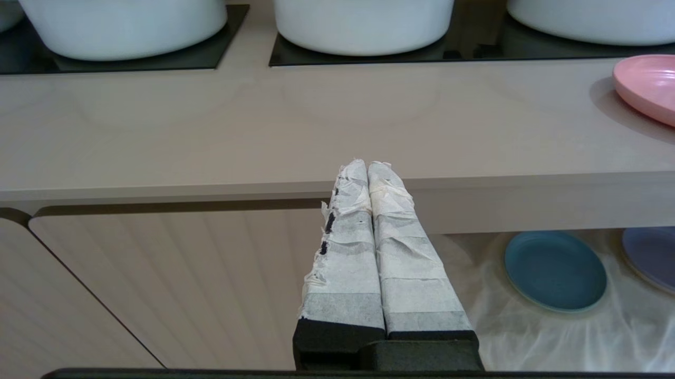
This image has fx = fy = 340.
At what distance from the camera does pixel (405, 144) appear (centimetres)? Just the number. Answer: 38.3
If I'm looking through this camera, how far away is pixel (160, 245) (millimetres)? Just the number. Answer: 388
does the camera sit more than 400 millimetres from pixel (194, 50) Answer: Yes
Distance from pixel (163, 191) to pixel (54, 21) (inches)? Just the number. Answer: 15.4
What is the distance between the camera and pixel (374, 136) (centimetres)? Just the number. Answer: 39.4
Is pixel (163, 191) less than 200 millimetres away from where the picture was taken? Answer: No
